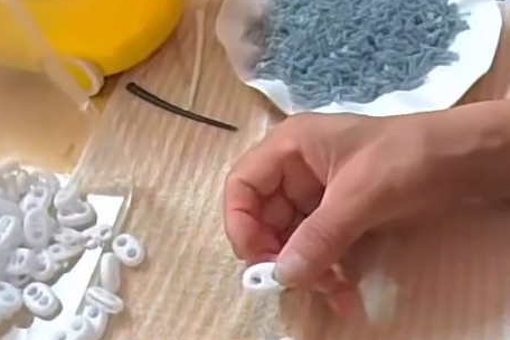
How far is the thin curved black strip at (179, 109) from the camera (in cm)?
42.9
